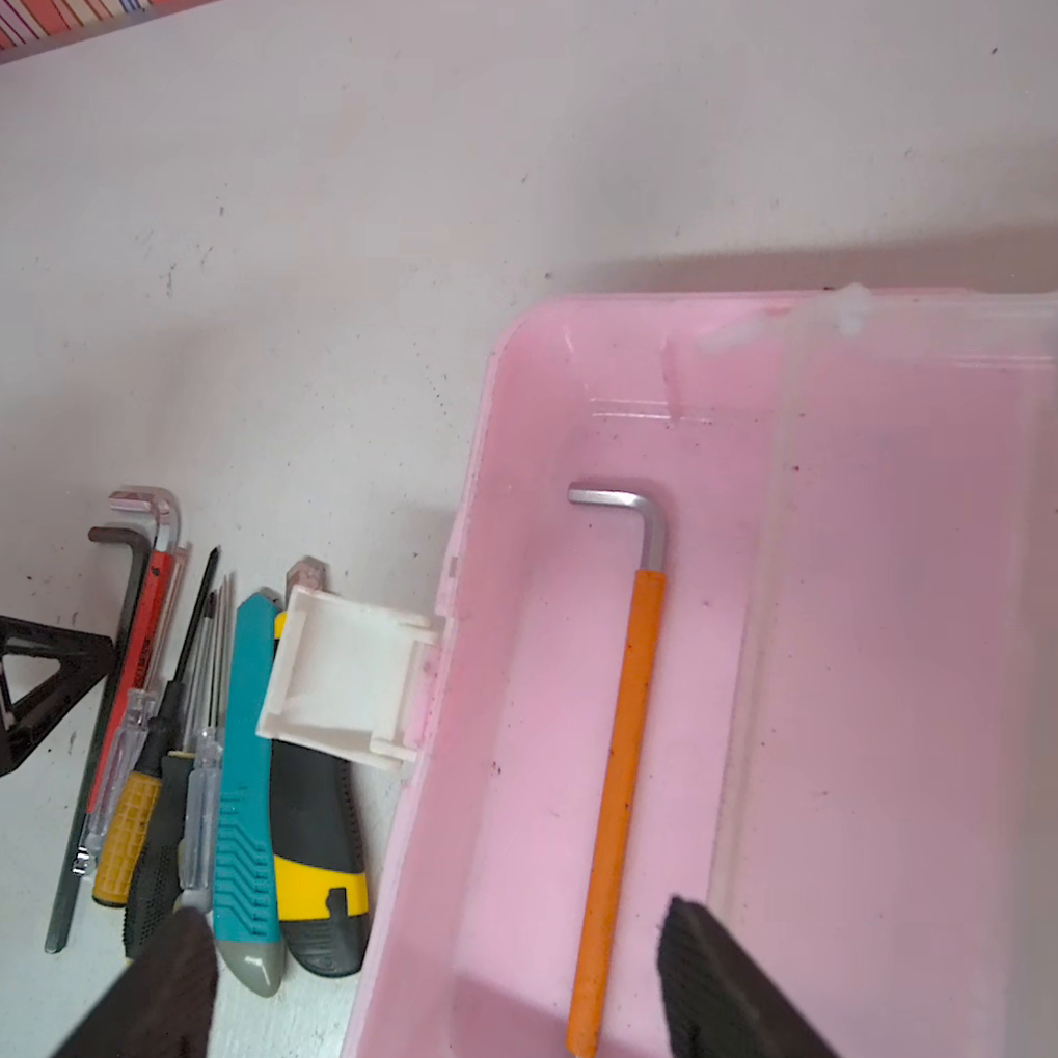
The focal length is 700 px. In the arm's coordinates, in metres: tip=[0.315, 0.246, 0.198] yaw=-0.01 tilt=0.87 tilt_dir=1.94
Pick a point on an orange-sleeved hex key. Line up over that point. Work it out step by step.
Orange-sleeved hex key: at (617, 789)
Where the gripper would land: (620, 848)
Error right in the picture ≈ 0.001 m
Error up in the picture ≈ 0.019 m
Picture right, in the arm's axes = (cos(yaw), sin(yaw)) = (cos(-0.01), sin(-0.01)) = (1.000, -0.010)
Picture up, in the arm's axes = (-sin(yaw), cos(yaw)) = (0.010, 1.000)
Move = error right × picture right + error up × picture up = 0.001 × (1.000, -0.010) + 0.019 × (0.010, 1.000) = (0.001, 0.019) m
Target = tip + move = (0.315, 0.246) + (0.001, 0.019) = (0.316, 0.265) m
Length of the move = √(0.001² + 0.019²) = 0.019 m
Lined up before the move (within 0.02 m)? 0.019 < 0.02, so yes
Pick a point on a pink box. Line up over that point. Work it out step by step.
Pink box: at (438, 789)
Where the gripper would land: (620, 848)
Error right in the picture ≈ -0.050 m
Error up in the picture ≈ 0.019 m
Picture right, in the arm's axes = (cos(yaw), sin(yaw)) = (cos(-0.01), sin(-0.01)) = (1.000, -0.010)
Picture up, in the arm's axes = (-sin(yaw), cos(yaw)) = (0.010, 1.000)
Move = error right × picture right + error up × picture up = -0.050 × (1.000, -0.010) + 0.019 × (0.010, 1.000) = (-0.050, 0.019) m
Target = tip + move = (0.315, 0.246) + (-0.050, 0.019) = (0.265, 0.265) m
Length of the move = √((-0.050)² + 0.019²) = 0.053 m
Lined up before the move (within 0.02 m)? 0.053 ≥ 0.02, so no
